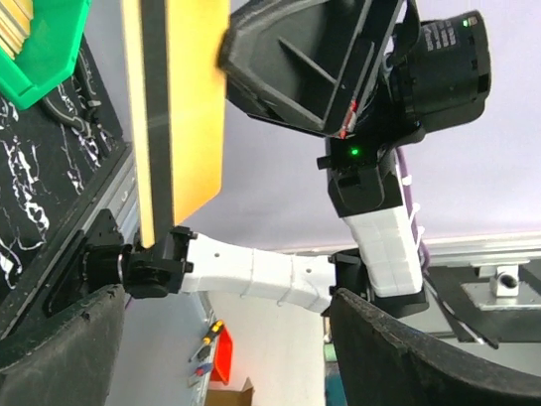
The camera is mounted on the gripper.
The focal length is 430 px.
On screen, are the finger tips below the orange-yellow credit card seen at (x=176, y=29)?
Yes.
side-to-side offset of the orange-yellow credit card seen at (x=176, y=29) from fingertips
1.5 centimeters left.
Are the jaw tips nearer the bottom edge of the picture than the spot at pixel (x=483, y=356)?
No.
